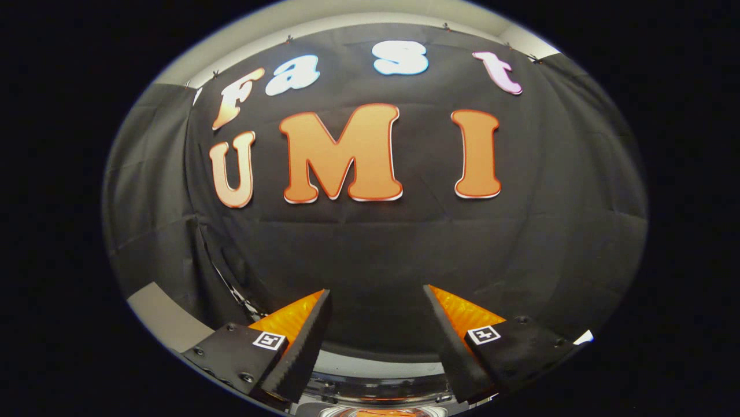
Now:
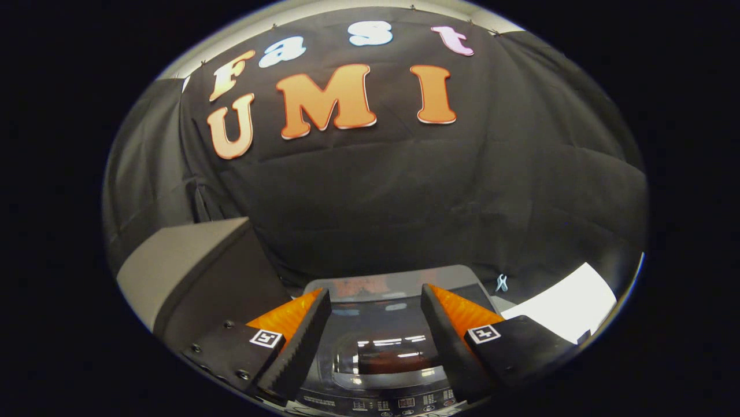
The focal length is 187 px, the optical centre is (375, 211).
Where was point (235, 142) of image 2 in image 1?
[235, 190]
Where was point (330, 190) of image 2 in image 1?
[339, 269]
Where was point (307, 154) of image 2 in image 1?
[314, 226]
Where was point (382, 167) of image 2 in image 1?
[403, 251]
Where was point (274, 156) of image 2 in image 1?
[277, 219]
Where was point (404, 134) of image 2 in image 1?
[435, 212]
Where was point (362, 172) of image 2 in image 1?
[378, 255]
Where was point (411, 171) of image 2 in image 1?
[438, 257]
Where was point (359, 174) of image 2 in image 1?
[375, 257]
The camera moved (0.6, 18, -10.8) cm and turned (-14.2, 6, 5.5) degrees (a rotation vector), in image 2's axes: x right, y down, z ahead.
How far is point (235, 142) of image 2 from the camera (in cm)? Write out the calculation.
In image 1: (235, 190)
Lens distortion: too large to triangulate
Depth by eye: about 58.6 cm
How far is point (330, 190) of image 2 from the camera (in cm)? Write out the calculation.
In image 1: (339, 269)
Lens distortion: too large to triangulate
Depth by eye: about 70.4 cm
